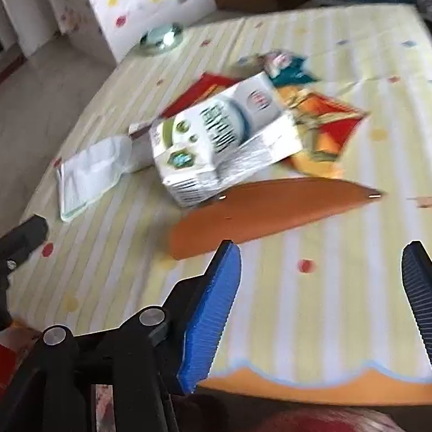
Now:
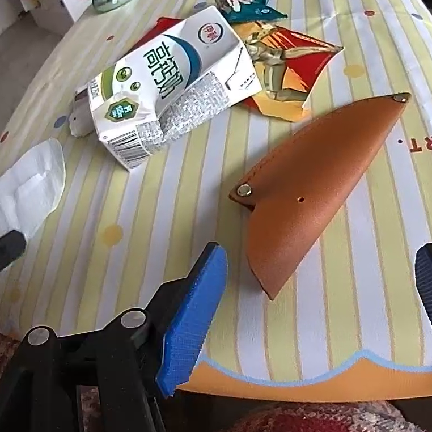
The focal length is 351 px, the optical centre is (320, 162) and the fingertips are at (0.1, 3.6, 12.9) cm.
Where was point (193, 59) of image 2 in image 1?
[244, 122]
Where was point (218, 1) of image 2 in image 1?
[261, 65]
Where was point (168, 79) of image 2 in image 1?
[222, 136]
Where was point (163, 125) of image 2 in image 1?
[218, 175]
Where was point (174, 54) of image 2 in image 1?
[227, 115]
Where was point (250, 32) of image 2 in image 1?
[290, 96]
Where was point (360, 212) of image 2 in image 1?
[375, 252]
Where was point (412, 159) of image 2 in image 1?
[418, 214]
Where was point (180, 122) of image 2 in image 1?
[233, 174]
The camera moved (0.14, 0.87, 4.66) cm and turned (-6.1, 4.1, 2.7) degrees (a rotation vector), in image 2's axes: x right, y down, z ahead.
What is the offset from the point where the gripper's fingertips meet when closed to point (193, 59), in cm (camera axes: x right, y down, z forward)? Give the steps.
Same point in image 1: (244, 122)
Lens distortion: too large to triangulate
Estimated depth: about 19.4 cm
Right of the camera: about -7.6 cm
Down from the camera: about -6.2 cm
Offset = (right, down, depth) - fingertips = (-7.6, -6.2, 19.4) - (0.1, 3.6, 12.9) = (-7.7, -9.8, 6.5) cm
Is that point where the fingertips would close? no
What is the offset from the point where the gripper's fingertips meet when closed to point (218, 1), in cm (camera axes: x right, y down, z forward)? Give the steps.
Same point in image 1: (261, 65)
Lens distortion: too large to triangulate
Estimated depth: about 28.0 cm
Right of the camera: about -9.1 cm
Down from the camera: about -14.4 cm
Offset = (right, down, depth) - fingertips = (-9.1, -14.4, 28.0) - (0.1, 3.6, 12.9) = (-9.2, -18.0, 15.1) cm
Is that point where the fingertips would close? no
